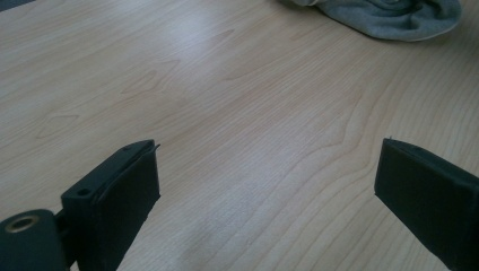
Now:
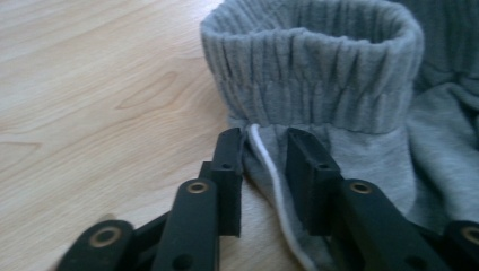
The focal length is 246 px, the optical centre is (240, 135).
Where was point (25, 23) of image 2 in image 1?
[54, 50]
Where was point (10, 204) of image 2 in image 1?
[68, 145]
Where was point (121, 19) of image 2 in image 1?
[116, 43]
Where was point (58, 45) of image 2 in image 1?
[78, 61]
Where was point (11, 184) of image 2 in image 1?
[66, 136]
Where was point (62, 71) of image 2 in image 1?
[84, 76]
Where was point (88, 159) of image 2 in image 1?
[108, 120]
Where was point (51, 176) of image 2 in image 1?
[88, 130]
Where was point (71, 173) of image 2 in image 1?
[100, 128]
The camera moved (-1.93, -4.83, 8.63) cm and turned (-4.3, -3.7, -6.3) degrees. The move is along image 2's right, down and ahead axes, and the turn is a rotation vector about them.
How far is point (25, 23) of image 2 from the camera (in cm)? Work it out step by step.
Match in image 1: (54, 50)
Lens distortion: small
Without the rotation = (54, 50) rotated by (4.3, 3.7, 6.3) degrees = (84, 14)
Parallax in x = 84 - 25 = 59 px
Pixels from centre = 84 - 240 = -156 px
Depth = (focal length · move right - pixels from centre · move ahead) / parallax = (246 · (-1.93) - (-156) · 8.63) / 59 = (-474.78 - (-1346.28)) / 59 = 871.5 / 59 = 14.8 cm
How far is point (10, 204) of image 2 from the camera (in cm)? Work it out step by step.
Match in image 1: (68, 145)
Lens distortion: small
Without the rotation = (68, 145) rotated by (4.3, 3.7, 6.3) degrees = (91, 109)
Parallax in y = 109 - 204 = -95 px
Pixels from centre = 109 - 135 = -26 px
Depth = (focal length · move down - pixels from centre · move ahead) / parallax = (246 · (-4.83) - (-26) · 8.63) / (-95) = (-1188.18 - (-224.38)) / (-95) = -963.8 / (-95) = 10.1 cm
